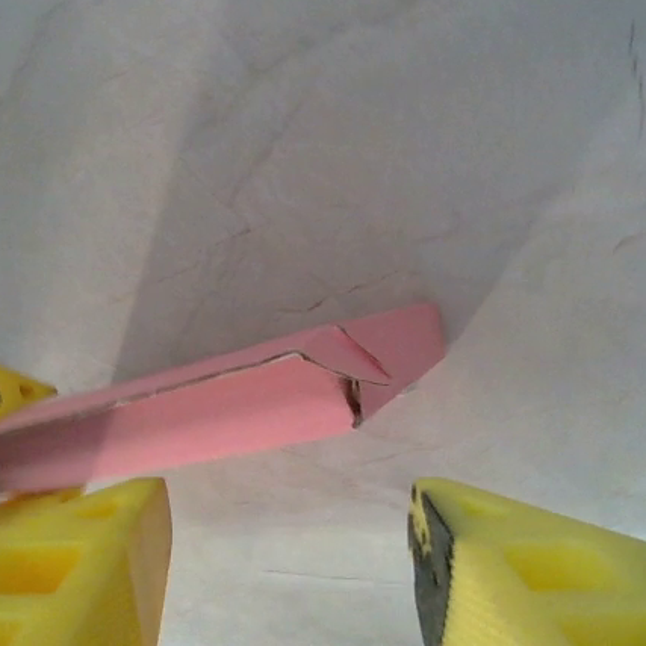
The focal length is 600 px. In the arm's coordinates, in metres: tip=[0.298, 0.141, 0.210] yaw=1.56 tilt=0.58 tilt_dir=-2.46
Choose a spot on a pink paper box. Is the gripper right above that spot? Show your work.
Pink paper box: at (301, 388)
Spot straight below the gripper: (450, 349)
Error right in the picture ≈ -0.022 m
Error up in the picture ≈ 0.007 m, after correcting for the viewing angle (in raw pixels, the point is below the landing spot)
Picture right, in the arm's axes = (cos(yaw), sin(yaw)) = (cos(1.56), sin(1.56)) = (0.011, 1.000)
Picture up, in the arm's axes = (-sin(yaw), cos(yaw)) = (-1.000, 0.011)
Move = error right × picture right + error up × picture up = -0.022 × (0.011, 1.000) + 0.007 × (-1.000, 0.011) = (-0.007, -0.022) m
Target = tip + move = (0.298, 0.141) + (-0.007, -0.022) = (0.291, 0.119) m
Distance to move = √((-0.007)² + (-0.022)²) = 0.023 m
Lined up (within 0.02 m)? 0.023 ≥ 0.02, so no
